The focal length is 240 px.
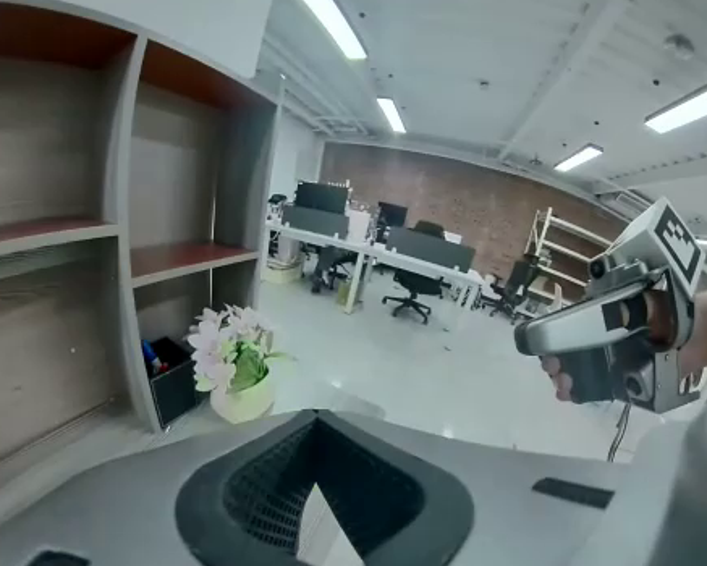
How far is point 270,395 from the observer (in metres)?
0.435

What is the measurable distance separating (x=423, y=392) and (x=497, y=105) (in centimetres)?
332.9

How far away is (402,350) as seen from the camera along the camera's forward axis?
7.253ft

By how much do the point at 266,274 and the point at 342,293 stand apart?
40.52 inches

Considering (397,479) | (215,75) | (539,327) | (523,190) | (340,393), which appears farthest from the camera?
(523,190)

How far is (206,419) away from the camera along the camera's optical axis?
1.163ft

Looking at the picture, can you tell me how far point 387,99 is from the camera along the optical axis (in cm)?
259.5

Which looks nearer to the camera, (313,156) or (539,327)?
(539,327)

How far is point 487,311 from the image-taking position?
374.4cm

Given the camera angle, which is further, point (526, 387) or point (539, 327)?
point (526, 387)

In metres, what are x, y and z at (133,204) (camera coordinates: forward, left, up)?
(0.283, 0.341, 0.129)

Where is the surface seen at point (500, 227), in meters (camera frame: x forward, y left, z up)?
(4.149, -2.668, 0.996)

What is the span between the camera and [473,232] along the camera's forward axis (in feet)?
14.136

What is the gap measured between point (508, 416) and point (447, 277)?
1225 millimetres

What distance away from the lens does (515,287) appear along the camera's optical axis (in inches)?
138.34

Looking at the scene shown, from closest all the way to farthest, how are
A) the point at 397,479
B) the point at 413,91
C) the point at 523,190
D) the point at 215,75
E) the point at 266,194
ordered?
1. the point at 397,479
2. the point at 215,75
3. the point at 266,194
4. the point at 413,91
5. the point at 523,190

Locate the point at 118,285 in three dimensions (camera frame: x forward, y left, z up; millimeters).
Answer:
(202, 264, -2)

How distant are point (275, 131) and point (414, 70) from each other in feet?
9.793

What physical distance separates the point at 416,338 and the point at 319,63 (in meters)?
3.371

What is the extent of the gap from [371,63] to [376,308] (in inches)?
113.61

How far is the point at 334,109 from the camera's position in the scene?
3.450m

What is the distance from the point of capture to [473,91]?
2372 millimetres

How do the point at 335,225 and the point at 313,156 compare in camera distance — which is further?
the point at 313,156
